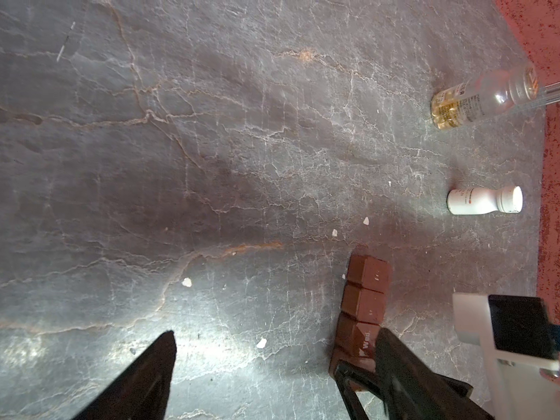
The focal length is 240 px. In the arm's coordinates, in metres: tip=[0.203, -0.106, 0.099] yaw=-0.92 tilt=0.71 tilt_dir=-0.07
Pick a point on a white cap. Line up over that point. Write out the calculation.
White cap: at (510, 197)
Spot straight below the gripper: (209, 288)
Gap right in the image ≈ 0.351 m
Gap up in the image ≈ 0.072 m
Image right, in the arm's axes = (cos(yaw), sin(yaw)) = (cos(-0.92), sin(-0.92)) = (0.606, -0.796)
Image up, in the arm's axes = (-sin(yaw), cos(yaw)) = (0.796, 0.606)
Move = gap right × image right + gap up × image up = 0.351 × (0.606, -0.796) + 0.072 × (0.796, 0.606) = (0.270, -0.236) m
New position = tip + move = (0.203, -0.106) + (0.270, -0.236) = (0.473, -0.342) m
Distance to move = √(0.270² + (-0.236)²) = 0.359 m
Lined up before moving (within 0.02 m)? 0.359 ≥ 0.02, so no
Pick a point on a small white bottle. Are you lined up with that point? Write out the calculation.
Small white bottle: at (475, 200)
Spot straight below the gripper: (209, 288)
Gap right in the image ≈ 0.349 m
Gap up in the image ≈ 0.071 m
Image right, in the arm's axes = (cos(yaw), sin(yaw)) = (cos(-0.92), sin(-0.92)) = (0.606, -0.796)
Image up, in the arm's axes = (-sin(yaw), cos(yaw)) = (0.796, 0.606)
Move = gap right × image right + gap up × image up = 0.349 × (0.606, -0.796) + 0.071 × (0.796, 0.606) = (0.268, -0.235) m
New position = tip + move = (0.203, -0.106) + (0.268, -0.235) = (0.471, -0.341) m
Distance to move = √(0.268² + (-0.235)²) = 0.356 m
Lined up (within 0.02 m)? 0.356 ≥ 0.02, so no
